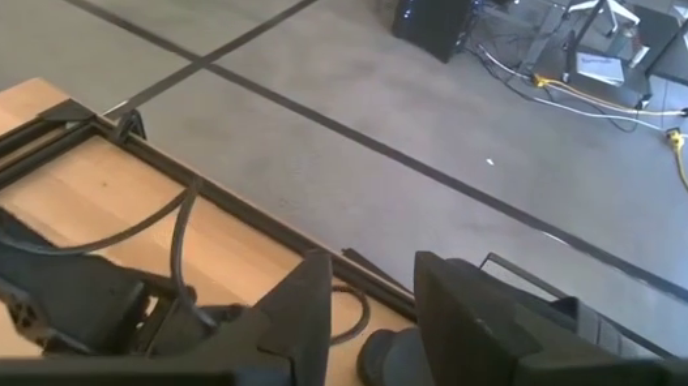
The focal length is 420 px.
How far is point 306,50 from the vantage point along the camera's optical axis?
2.61m

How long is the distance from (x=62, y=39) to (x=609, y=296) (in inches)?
116.72

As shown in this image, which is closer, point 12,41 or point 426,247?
point 426,247

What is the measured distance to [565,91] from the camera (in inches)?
110.29

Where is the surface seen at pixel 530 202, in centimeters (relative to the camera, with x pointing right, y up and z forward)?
(89.4, -4.7, 203.2)

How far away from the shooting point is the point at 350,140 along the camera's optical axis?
2115 mm

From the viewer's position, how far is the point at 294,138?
205.0 cm

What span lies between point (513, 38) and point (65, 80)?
2.73 metres

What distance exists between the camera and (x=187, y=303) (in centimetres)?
31.0

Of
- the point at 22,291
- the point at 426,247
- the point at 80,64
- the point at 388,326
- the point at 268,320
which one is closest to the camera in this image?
the point at 268,320

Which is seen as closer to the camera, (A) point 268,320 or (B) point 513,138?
(A) point 268,320

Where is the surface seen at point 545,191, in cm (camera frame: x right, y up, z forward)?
(100.0, 0.9, 211.1)

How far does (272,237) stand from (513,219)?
158.7 centimetres

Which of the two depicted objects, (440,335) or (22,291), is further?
(22,291)

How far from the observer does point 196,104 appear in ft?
6.89

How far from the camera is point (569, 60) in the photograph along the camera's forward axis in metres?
2.87

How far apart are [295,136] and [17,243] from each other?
5.927ft

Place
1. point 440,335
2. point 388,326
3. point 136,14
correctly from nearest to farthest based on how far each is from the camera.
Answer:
point 440,335 → point 388,326 → point 136,14

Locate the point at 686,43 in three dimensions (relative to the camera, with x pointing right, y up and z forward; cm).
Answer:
(284.0, 124.0, 354.0)

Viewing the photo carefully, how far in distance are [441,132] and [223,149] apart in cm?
114.0

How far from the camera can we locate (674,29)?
10.232 feet

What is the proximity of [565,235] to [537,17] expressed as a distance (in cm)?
162.7

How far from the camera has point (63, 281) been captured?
30.0cm
